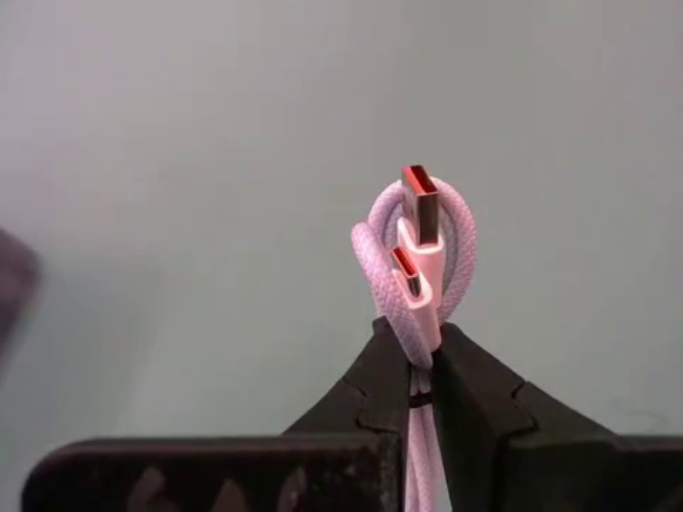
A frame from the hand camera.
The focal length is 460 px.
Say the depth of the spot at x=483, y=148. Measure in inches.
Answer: About 11.2 in.
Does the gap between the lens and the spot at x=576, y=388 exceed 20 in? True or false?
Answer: false
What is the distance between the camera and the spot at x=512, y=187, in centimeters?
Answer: About 27.6 cm.
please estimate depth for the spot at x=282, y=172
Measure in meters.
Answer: 0.289 m.
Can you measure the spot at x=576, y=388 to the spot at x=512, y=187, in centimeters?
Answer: The distance is about 12.2 cm.
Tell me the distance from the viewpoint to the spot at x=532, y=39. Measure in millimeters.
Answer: 307 mm, roughly.
